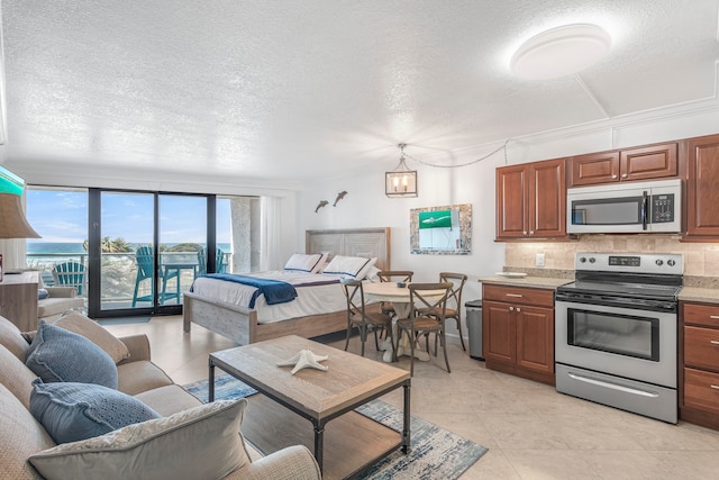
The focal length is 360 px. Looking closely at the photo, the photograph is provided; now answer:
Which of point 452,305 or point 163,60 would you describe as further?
point 452,305

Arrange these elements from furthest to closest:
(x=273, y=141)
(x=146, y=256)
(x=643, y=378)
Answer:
(x=146, y=256) > (x=273, y=141) > (x=643, y=378)

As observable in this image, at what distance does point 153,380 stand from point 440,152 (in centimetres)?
385

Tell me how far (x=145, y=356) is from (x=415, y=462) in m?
1.91

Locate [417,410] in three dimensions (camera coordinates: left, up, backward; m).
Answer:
(-0.43, -1.28, -2.73)

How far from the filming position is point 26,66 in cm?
228

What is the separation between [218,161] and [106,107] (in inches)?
79.8

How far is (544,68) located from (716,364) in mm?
2230

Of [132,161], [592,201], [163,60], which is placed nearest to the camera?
[163,60]

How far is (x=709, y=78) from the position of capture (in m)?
2.51

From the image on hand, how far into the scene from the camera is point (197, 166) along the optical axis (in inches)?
212

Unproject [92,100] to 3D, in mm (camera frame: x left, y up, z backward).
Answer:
(2083, 1087, -2836)

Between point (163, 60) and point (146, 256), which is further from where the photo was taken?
point (146, 256)

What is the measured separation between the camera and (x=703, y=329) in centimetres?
243

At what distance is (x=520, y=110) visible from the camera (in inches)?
123

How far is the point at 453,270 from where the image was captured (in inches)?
181

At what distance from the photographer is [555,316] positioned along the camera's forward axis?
309cm

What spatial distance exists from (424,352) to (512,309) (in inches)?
43.4

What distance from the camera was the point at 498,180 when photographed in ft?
12.5

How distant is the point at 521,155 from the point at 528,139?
0.18m

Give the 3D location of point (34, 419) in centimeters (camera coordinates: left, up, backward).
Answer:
(91, -50, -102)

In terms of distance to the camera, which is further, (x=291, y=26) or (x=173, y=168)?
(x=173, y=168)

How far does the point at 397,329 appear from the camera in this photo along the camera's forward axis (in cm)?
375
